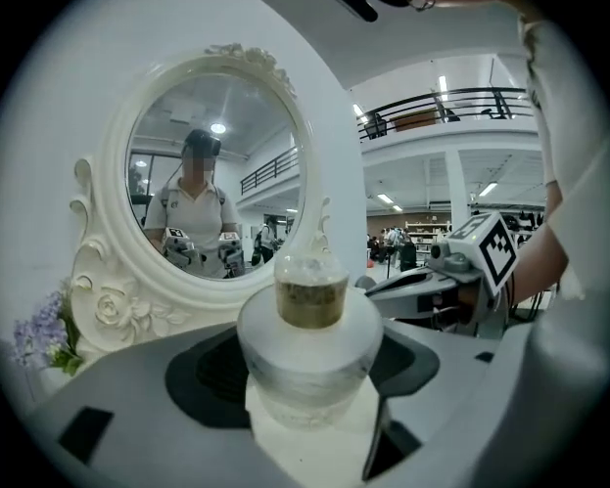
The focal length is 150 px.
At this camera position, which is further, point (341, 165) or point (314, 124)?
point (341, 165)

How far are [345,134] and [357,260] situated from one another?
70.2 centimetres

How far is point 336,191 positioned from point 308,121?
283 mm

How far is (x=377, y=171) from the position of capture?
106.27 inches

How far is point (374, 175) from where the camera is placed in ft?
9.60

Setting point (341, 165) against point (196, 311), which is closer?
point (196, 311)

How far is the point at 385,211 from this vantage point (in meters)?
4.36

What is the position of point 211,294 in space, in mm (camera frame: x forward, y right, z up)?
(237, -171, -94)

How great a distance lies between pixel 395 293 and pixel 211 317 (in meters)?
0.31

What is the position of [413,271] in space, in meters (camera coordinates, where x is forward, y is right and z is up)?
(0.185, 0.158, -0.039)

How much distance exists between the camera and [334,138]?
0.59 metres

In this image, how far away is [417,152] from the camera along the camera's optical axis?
5.825 feet

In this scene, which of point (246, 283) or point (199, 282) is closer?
point (199, 282)

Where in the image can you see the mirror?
(211, 172)

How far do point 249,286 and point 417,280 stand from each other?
0.30m

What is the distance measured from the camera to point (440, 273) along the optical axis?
0.474 feet

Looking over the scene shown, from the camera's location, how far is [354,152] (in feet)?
2.56

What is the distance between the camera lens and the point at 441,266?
150mm
